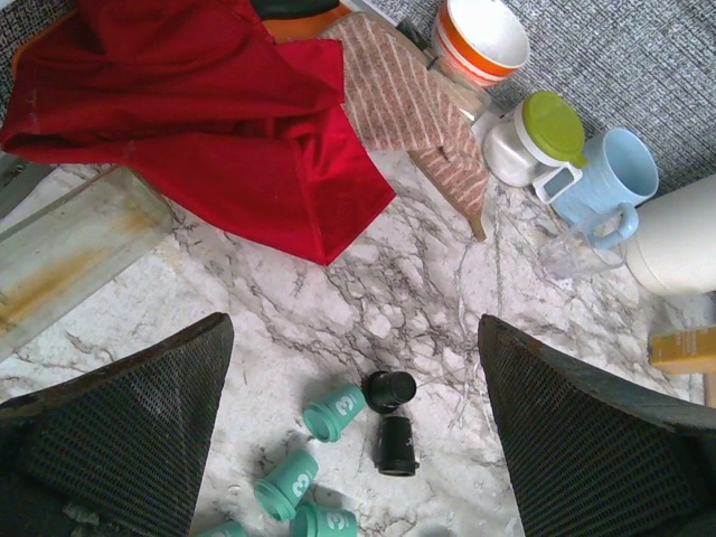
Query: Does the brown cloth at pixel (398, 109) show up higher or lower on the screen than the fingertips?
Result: The brown cloth at pixel (398, 109) is higher in the photo.
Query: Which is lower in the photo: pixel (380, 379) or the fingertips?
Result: In the photo, pixel (380, 379) appears lower than the fingertips.
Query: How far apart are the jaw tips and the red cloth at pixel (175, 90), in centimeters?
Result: roughly 31.1 centimeters
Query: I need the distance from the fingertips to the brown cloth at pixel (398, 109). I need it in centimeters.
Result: Close to 33.8 centimeters.
